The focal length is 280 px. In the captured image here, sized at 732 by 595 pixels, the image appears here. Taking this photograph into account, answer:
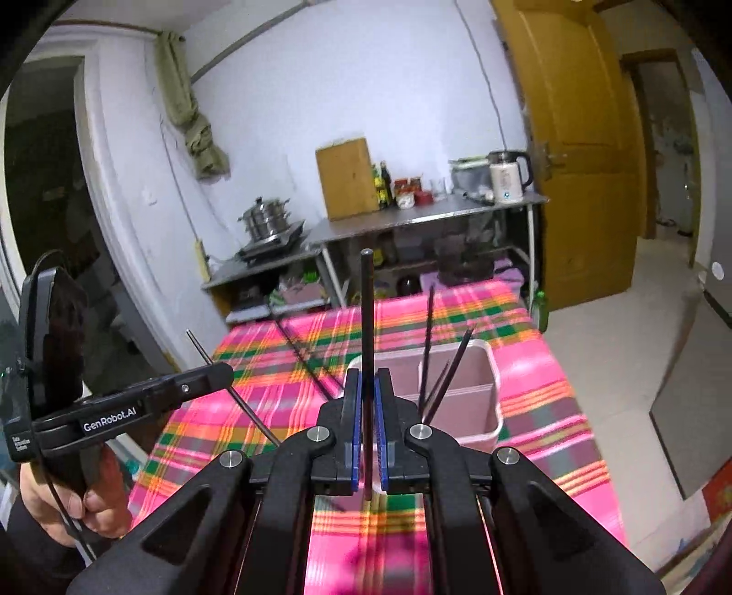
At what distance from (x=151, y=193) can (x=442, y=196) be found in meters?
1.587

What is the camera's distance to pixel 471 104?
1.234m

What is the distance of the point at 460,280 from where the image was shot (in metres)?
1.368

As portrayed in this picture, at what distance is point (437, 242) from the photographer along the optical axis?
5.157 ft

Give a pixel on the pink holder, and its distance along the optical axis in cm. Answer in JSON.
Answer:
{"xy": [476, 388], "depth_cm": 24.7}

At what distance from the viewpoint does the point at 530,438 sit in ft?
0.932

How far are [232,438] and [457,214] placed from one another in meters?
1.174

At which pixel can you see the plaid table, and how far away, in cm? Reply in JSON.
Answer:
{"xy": [540, 366], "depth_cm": 37.4}

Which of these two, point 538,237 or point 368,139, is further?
point 368,139

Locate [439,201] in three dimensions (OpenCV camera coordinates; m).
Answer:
(0.406, -0.573, 1.409)

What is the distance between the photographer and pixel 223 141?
1.432m

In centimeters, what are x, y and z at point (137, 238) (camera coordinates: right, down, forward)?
(-108.8, -33.3, 99.2)

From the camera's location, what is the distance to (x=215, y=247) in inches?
60.89

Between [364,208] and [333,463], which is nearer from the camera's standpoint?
[333,463]

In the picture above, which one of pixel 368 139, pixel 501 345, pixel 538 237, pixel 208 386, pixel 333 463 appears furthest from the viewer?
pixel 368 139

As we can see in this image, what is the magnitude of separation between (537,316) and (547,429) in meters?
1.259

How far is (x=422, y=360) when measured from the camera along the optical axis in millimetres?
294

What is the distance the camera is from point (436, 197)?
4.873ft

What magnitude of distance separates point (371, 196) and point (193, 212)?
1.055 m
